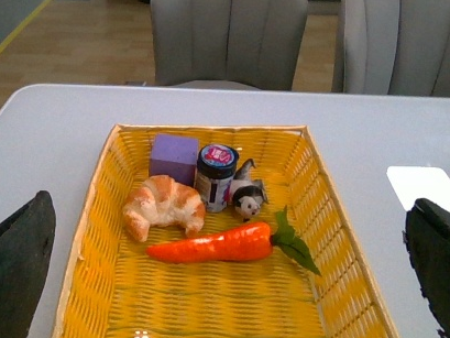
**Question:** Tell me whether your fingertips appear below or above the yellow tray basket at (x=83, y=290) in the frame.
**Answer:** Above.

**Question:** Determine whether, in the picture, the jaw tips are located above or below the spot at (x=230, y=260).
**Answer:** Above.

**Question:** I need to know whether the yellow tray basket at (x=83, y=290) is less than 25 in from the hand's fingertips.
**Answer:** Yep.

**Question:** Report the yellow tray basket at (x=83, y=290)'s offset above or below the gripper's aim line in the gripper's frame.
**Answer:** 10.5 in down.

